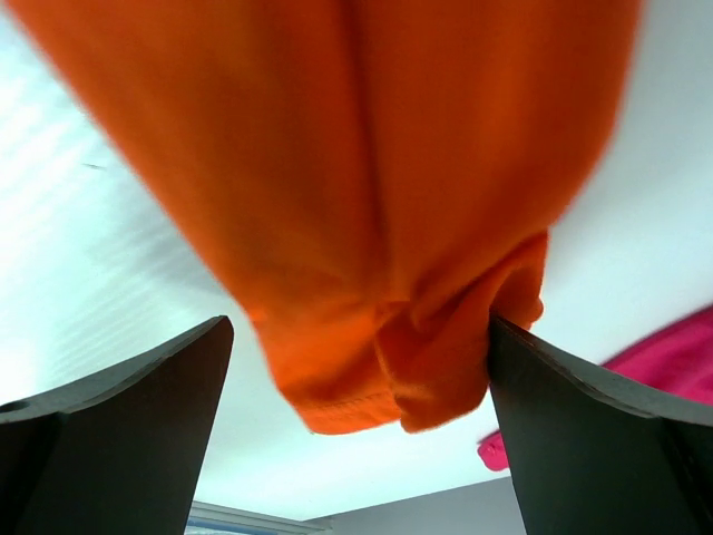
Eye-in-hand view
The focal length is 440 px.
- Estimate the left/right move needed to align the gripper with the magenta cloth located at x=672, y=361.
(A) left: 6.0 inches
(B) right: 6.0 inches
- B
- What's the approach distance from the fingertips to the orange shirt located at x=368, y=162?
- 0.4 inches
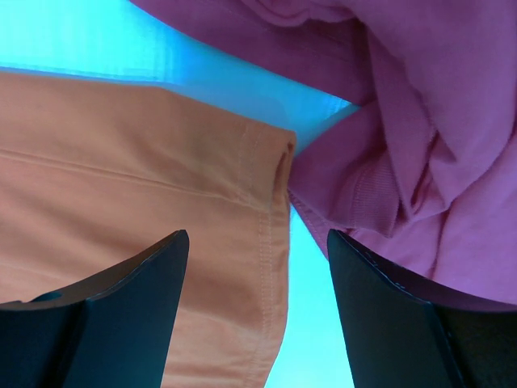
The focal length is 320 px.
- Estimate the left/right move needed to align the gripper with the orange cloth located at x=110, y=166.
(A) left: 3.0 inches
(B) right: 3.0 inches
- A
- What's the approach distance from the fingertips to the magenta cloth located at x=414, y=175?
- 0.6 inches
